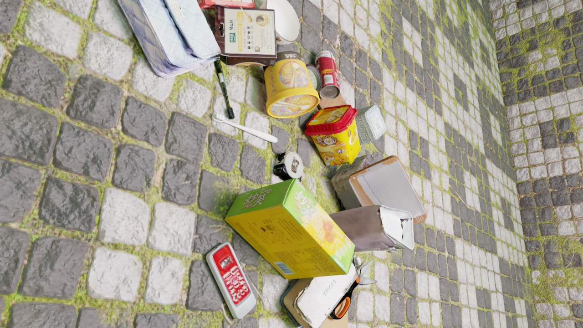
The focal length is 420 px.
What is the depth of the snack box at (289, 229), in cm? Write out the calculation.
Edge pixels: (250, 190), (335, 275)
Actual span: about 23.0 cm
Apparent span = sqrt((335 - 250)^2 + (275 - 190)^2) = 120 px
Distance = focal length * actual span / apparent span = 420 * 23.0 / 120 = 80.5 cm
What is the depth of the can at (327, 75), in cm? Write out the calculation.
Edge pixels: (324, 50), (330, 99)
Actual span: about 12.8 cm
Apparent span = sqrt((330 - 324)^2 + (99 - 50)^2) = 49 px
Distance = focal length * actual span / apparent span = 420 * 12.8 / 49 = 109.7 cm
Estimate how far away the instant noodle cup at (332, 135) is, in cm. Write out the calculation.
Edge pixels: (332, 106), (332, 165)
Actual span: about 14.5 cm
Apparent span = 165 - 106 = 59 px
Distance = focal length * actual span / apparent span = 420 * 14.5 / 59 = 103.2 cm
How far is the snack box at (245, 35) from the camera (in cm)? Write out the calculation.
Edge pixels: (214, 35), (275, 35)
Actual span: about 12.6 cm
Apparent span = 275 - 214 = 61 px
Distance = focal length * actual span / apparent span = 420 * 12.6 / 61 = 86.8 cm
